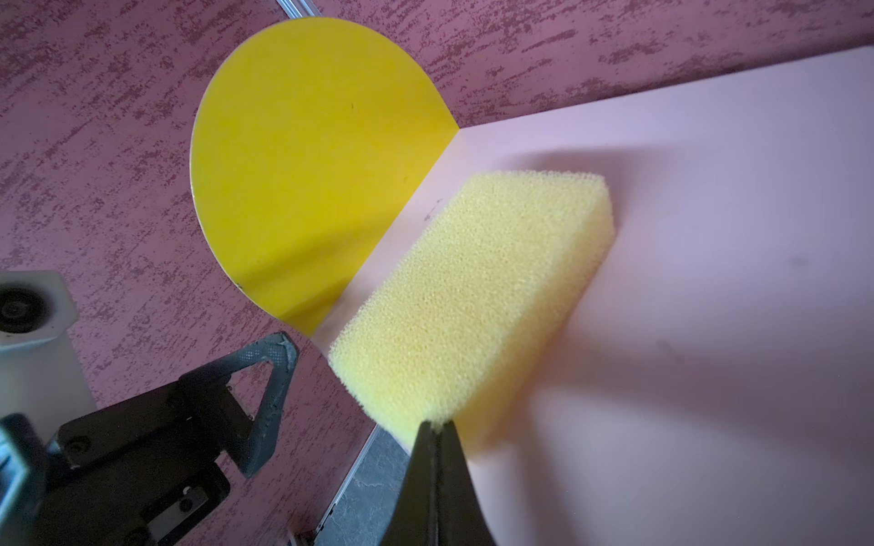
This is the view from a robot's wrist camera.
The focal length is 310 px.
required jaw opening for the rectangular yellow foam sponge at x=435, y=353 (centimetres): 7.2
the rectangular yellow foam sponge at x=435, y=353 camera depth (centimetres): 10.7
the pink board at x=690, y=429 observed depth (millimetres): 81
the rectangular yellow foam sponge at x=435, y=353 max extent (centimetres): 11.1
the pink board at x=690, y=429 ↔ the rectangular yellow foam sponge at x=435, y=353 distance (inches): 2.9
